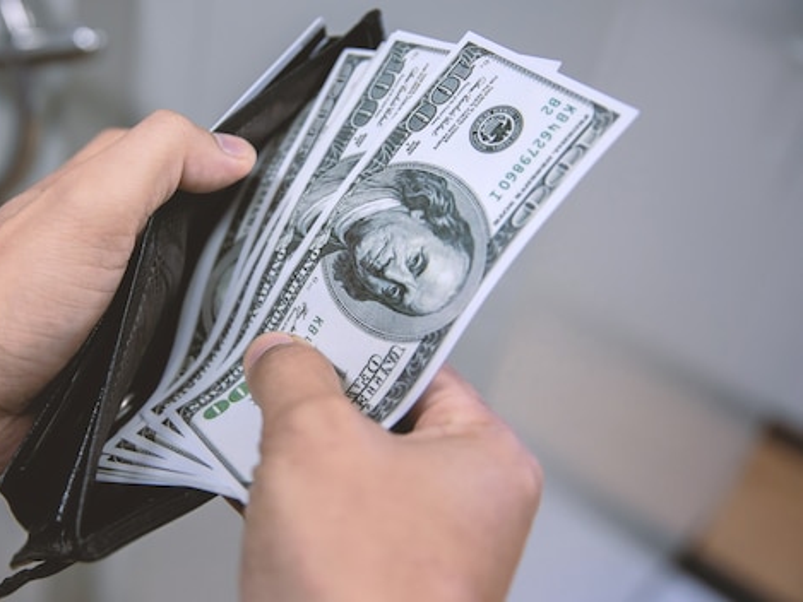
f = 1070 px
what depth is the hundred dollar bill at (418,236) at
30.3 cm

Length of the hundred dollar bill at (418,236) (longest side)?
14.5 cm

